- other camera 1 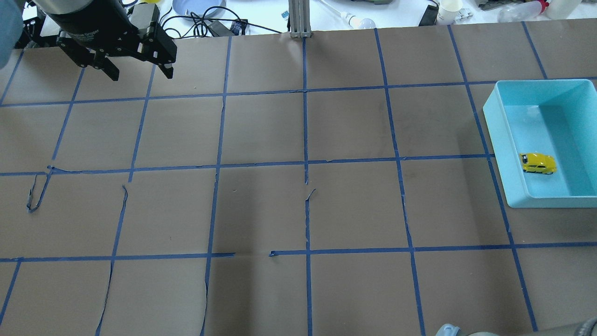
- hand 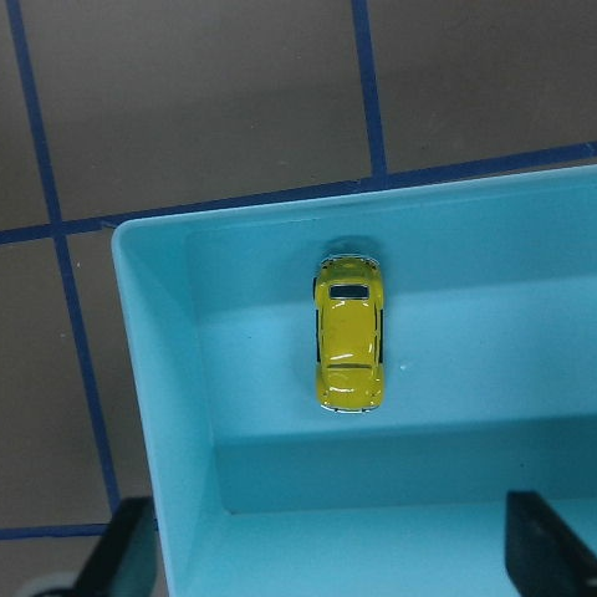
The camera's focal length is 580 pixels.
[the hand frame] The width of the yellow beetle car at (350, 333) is four centimetres.
